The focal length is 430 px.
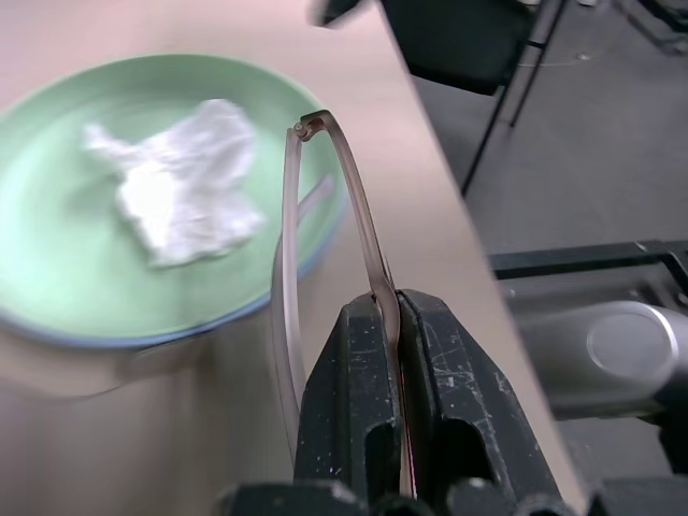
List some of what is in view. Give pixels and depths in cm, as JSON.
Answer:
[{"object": "light blue plate", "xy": [161, 338], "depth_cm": 16.0}, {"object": "crumpled white tissue", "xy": [177, 189], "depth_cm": 20.7}]

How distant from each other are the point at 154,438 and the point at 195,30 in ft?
0.903

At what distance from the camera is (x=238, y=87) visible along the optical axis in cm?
24.2

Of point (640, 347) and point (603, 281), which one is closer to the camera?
point (640, 347)

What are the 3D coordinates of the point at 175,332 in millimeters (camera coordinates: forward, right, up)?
(162, -65, -28)

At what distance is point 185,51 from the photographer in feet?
0.935

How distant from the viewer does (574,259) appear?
0.868 m

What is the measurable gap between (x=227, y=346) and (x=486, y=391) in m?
0.128

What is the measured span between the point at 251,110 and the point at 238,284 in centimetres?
10.8

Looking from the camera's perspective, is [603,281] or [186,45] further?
[603,281]

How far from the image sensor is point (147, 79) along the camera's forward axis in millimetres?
241

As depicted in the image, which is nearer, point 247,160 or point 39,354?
point 39,354

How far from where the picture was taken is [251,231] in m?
0.196

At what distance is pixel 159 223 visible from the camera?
19.7cm

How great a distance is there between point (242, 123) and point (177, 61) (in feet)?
0.236

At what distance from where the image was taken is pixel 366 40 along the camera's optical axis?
30.3 cm

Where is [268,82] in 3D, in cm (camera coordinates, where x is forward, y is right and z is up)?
(23.9, -4.3, 10.1)

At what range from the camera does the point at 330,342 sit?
0.078 meters
